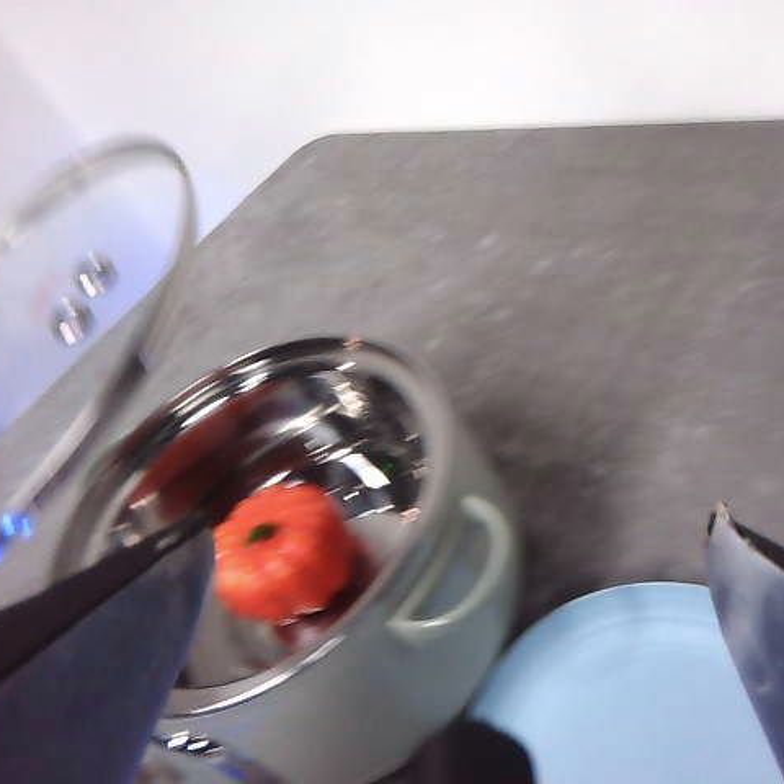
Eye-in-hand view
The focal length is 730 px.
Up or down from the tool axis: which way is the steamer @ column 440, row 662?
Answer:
To aim directly at the steamer @ column 440, row 662, the end effector must shift, in its own frame, down.
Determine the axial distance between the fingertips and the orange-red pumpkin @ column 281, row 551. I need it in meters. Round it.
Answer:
0.22 m or so.
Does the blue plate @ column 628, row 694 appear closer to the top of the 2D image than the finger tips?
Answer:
No.
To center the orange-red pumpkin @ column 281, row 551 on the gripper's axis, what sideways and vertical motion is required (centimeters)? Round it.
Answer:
Go 10 cm to the left and 15 cm down.
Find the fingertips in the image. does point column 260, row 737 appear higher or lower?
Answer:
Point column 260, row 737 is lower in the image.
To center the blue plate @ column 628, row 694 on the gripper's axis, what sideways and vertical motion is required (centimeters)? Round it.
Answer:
The alignment correction needed for the blue plate @ column 628, row 694 in the gripper frame is 9 cm to the right and 22 cm down.
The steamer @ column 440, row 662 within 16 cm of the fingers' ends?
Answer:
no
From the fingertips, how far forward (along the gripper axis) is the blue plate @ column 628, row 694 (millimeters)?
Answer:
188 mm from the fingertips.
